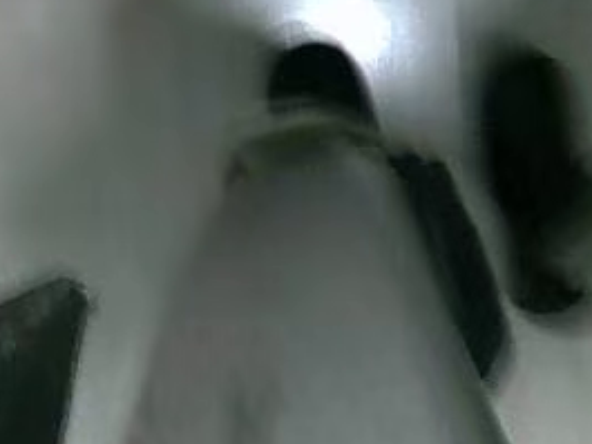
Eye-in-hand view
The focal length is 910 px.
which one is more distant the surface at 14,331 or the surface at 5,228 the surface at 5,228
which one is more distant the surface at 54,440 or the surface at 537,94 the surface at 537,94
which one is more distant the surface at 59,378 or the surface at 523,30 the surface at 523,30
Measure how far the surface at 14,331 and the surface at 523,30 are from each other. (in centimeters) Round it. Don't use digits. fifty-five centimetres
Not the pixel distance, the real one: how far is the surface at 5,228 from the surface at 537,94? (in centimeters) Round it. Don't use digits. thirty-six centimetres
